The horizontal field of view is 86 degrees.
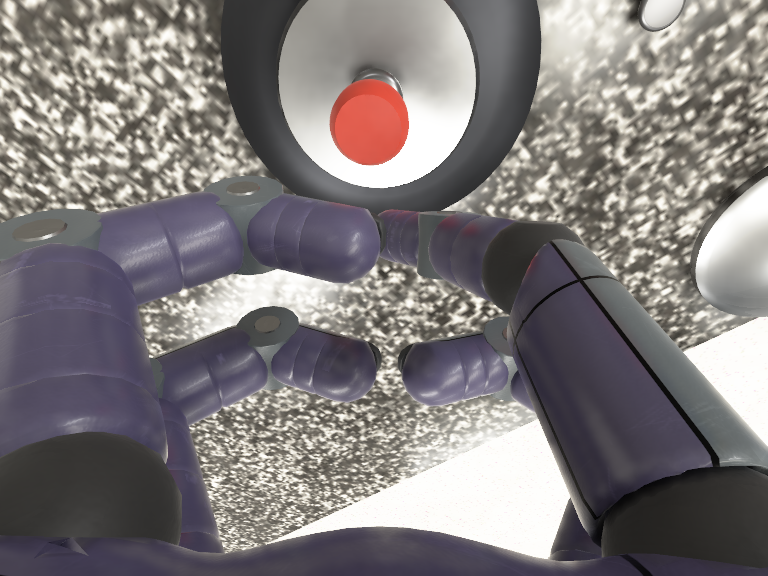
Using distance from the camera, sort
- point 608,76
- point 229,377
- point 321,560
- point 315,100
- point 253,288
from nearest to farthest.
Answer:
point 321,560 < point 229,377 < point 315,100 < point 608,76 < point 253,288

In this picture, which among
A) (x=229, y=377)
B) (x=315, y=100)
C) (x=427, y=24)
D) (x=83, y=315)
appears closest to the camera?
(x=83, y=315)

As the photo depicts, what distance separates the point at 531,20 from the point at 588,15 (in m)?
0.042

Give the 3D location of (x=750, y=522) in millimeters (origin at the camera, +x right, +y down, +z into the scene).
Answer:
(35, 22, 39)

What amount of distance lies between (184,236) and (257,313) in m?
0.047

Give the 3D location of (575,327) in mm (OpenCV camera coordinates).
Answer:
(29, 6, 62)

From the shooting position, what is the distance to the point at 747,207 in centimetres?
29.1

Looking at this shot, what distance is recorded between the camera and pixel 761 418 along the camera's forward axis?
1.850 metres

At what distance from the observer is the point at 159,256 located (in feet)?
0.282

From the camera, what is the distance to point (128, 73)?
264 mm

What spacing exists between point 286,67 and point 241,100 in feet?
0.180

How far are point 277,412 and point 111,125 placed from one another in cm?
31.9

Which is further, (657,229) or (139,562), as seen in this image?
(657,229)

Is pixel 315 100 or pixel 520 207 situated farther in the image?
pixel 520 207

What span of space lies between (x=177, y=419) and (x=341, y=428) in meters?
0.397

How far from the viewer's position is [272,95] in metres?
0.245

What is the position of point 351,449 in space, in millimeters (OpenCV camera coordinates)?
(-40, 199, 503)

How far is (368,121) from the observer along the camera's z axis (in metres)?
0.158

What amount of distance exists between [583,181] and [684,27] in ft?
0.327

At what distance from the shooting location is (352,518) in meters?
2.527

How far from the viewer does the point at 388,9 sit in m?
0.195

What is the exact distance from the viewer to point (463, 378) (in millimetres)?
118

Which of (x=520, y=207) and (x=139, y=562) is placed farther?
(x=520, y=207)
